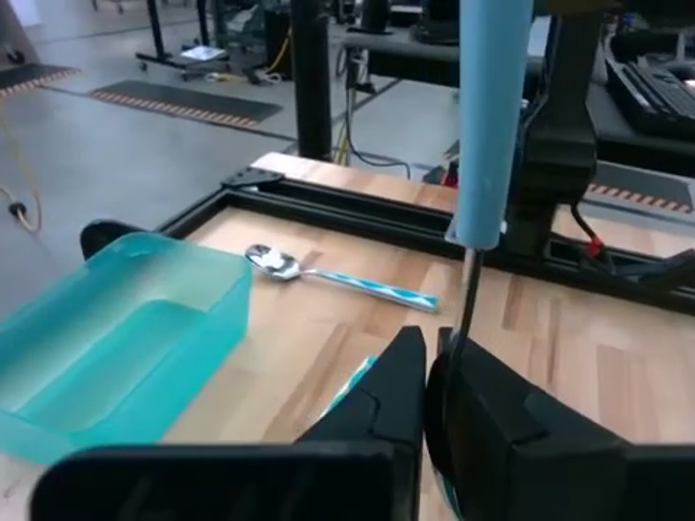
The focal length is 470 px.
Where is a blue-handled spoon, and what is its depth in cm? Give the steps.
Position in the image: (272, 261)
Edges: (244, 254), (436, 312)
Size in the image = sqrt((436 - 244)^2 + (312 - 254)^2) = 201 px
Actual size ≈ 20.4 cm
Depth = focal length * actual size / size in the image = 470 * 20.4 / 201 = 47.7 cm
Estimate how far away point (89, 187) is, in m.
2.35
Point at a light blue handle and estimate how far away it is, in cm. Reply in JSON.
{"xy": [407, 297], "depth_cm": 45.9}
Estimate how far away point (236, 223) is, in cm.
56.0
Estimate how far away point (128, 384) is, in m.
0.36
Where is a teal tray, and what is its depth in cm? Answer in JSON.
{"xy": [80, 375], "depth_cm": 35.9}
